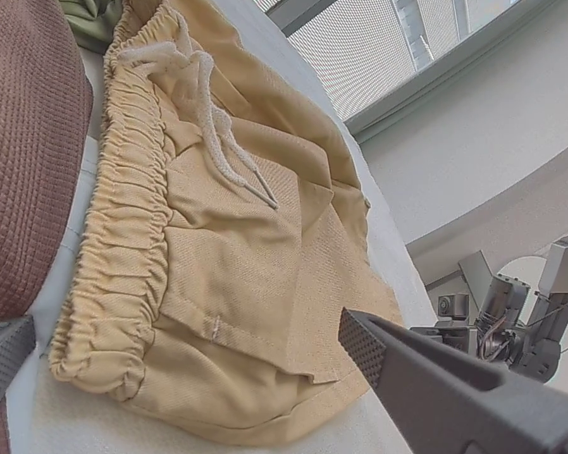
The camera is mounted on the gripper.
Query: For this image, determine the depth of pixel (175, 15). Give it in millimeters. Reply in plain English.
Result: From where the picture was taken, pixel (175, 15) is about 141 millimeters away.
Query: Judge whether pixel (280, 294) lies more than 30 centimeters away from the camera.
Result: nope
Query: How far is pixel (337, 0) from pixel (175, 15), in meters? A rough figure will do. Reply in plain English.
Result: The distance separating pixel (337, 0) and pixel (175, 15) is roughly 1.54 meters.
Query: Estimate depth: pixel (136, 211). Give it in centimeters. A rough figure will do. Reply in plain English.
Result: Pixel (136, 211) has a depth from the camera of 10 centimeters.
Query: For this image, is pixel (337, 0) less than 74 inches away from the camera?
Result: yep
